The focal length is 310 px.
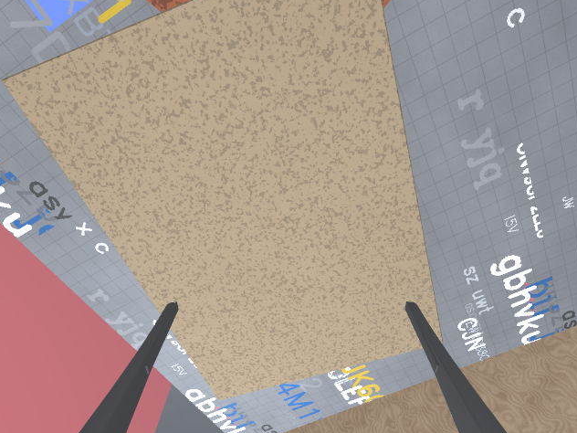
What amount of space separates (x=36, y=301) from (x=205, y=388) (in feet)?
0.807

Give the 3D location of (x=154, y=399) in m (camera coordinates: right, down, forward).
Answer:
(-0.199, 0.273, 0.465)

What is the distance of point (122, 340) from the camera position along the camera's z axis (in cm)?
46.2

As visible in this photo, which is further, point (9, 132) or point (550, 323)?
point (550, 323)

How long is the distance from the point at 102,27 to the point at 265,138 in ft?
0.364

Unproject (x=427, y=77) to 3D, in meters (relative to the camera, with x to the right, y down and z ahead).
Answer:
(0.084, -0.084, 0.187)

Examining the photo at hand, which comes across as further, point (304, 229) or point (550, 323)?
point (550, 323)

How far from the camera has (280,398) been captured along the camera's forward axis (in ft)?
1.010

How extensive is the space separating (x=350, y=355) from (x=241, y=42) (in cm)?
21.8

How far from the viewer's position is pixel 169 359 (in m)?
0.282

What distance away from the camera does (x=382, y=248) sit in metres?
0.195

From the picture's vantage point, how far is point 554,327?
10.85 inches

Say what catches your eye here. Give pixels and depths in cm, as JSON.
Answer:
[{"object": "box", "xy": [249, 179], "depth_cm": 17.4}]

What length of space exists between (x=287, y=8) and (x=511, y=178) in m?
0.186

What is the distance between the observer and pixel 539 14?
0.174 m

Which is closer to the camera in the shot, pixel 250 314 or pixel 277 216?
pixel 277 216

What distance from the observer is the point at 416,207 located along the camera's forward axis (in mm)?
184

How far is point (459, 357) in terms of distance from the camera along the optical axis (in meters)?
0.289
